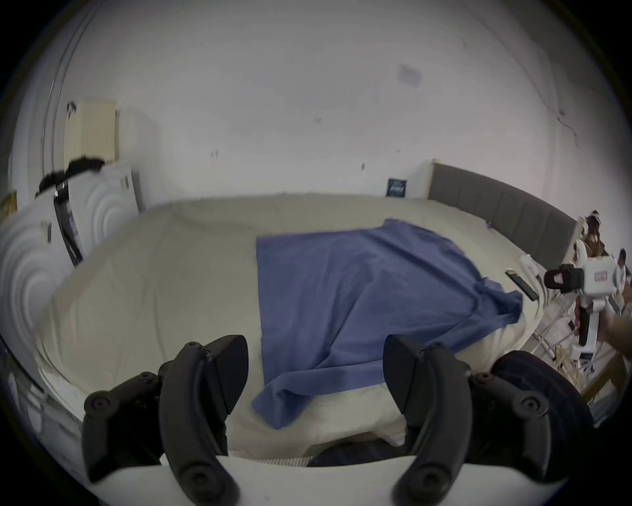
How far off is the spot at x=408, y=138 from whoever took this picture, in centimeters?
Roughly 111.1 centimeters

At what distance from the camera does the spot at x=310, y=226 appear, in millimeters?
Roughly 613 millimeters

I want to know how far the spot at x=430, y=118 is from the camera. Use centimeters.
Roughly 103.2 centimeters

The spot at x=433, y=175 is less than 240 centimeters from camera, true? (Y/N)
Y

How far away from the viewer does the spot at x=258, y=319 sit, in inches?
Roughly 11.3 inches

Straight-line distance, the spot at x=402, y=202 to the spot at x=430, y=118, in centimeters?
Roughly 83.7 centimeters

